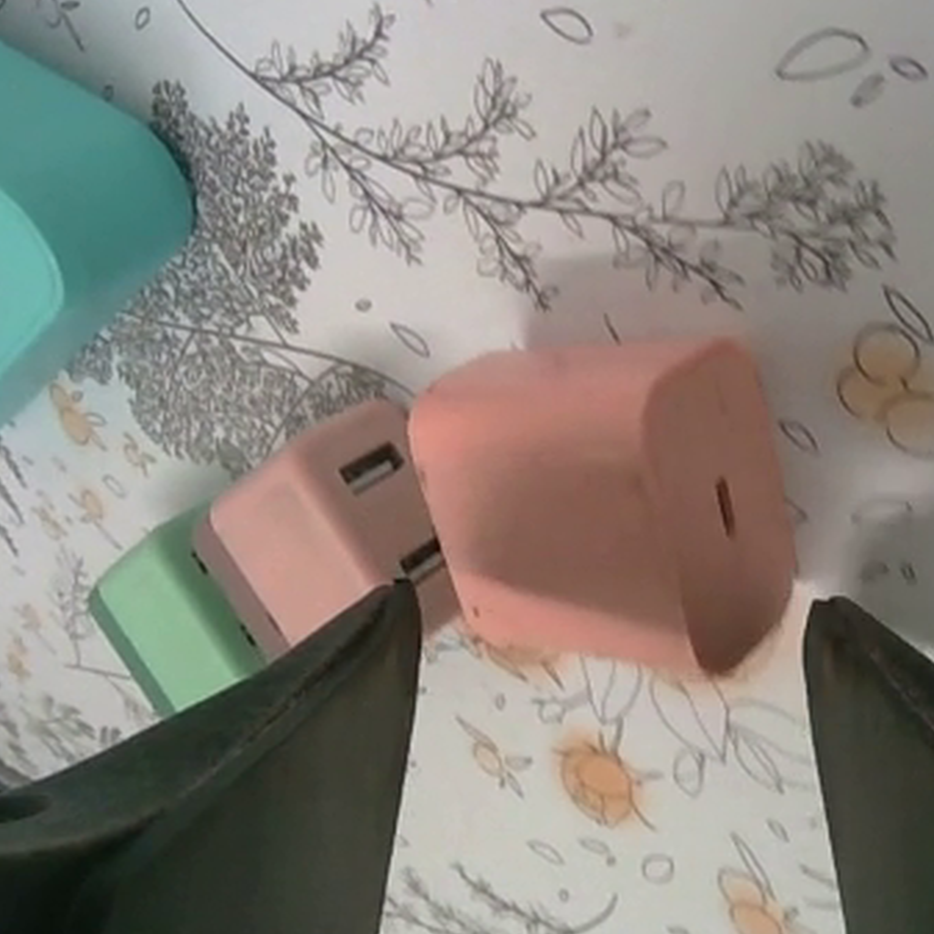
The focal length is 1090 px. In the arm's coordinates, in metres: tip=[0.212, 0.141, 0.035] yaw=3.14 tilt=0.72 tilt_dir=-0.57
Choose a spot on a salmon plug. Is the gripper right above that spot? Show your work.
Salmon plug: pixel (608, 491)
Going straight down, the gripper lands at: (610, 615)
Gap right in the image ≈ 0.004 m
Gap up in the image ≈ 0.023 m
Image right, in the arm's axes = (cos(yaw), sin(yaw)) = (cos(3.14), sin(3.14)) = (-1.000, 0.002)
Image up, in the arm's axes = (-sin(yaw), cos(yaw)) = (-0.002, -1.000)
Move = gap right × image right + gap up × image up = 0.004 × (-1.000, 0.002) + 0.023 × (-0.002, -1.000) = (-0.004, -0.023) m
Goal = tip + move = (0.212, 0.141) + (-0.004, -0.023) = (0.208, 0.118) m
Length of the move = √((-0.004)² + (-0.023)²) = 0.023 m
Lined up (within 0.02 m)? 0.023 ≥ 0.02, so no
